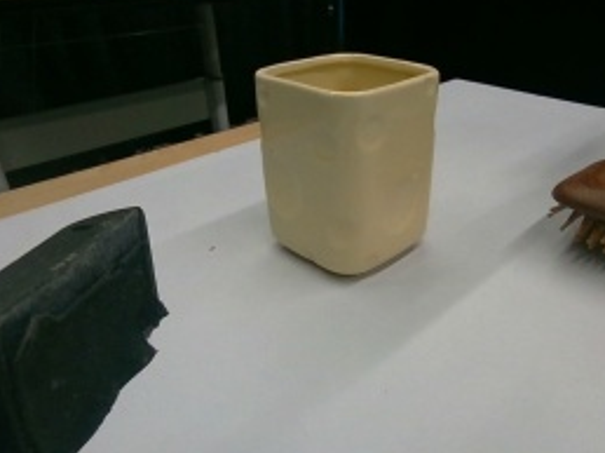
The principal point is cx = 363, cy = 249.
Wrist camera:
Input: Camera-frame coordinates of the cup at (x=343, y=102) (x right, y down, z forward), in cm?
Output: (-1.0, -7.0, 24.2)
